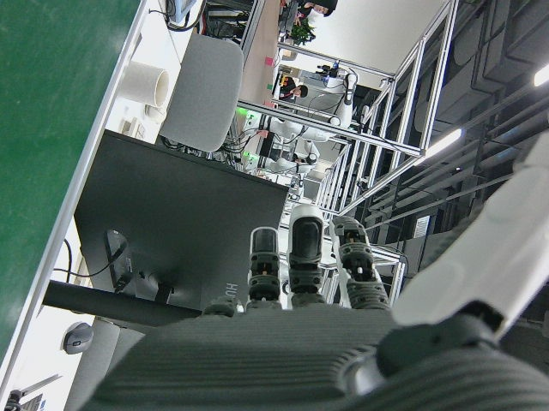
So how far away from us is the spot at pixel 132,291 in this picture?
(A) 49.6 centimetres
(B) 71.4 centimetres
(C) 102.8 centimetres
(B) 71.4 centimetres
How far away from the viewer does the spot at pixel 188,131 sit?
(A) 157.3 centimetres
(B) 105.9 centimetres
(A) 157.3 centimetres
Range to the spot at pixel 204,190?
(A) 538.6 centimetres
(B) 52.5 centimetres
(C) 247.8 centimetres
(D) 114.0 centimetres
(B) 52.5 centimetres
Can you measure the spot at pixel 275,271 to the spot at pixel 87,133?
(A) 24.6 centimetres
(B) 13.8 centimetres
(B) 13.8 centimetres
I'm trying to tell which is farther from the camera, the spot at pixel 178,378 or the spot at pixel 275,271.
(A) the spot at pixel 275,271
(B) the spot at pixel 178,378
(A) the spot at pixel 275,271
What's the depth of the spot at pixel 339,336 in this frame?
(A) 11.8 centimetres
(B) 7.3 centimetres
(A) 11.8 centimetres
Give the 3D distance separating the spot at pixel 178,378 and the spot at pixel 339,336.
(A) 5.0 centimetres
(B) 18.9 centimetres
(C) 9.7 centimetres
(A) 5.0 centimetres
